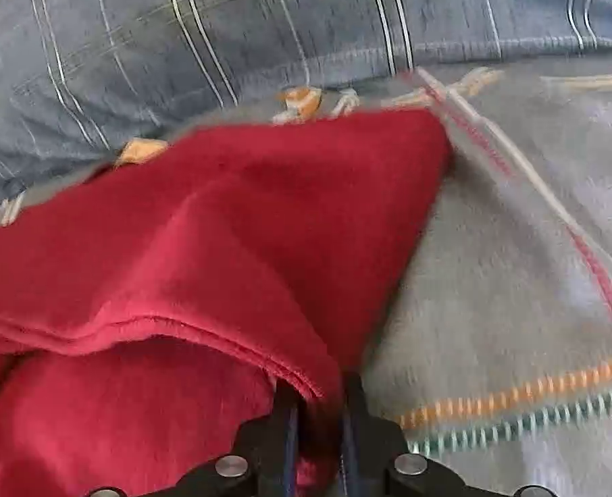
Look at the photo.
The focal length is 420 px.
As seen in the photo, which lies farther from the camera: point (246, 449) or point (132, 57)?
point (132, 57)
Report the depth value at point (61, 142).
~378 millimeters
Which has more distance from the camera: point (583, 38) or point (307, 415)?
point (583, 38)
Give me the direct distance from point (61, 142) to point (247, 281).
~379 millimeters
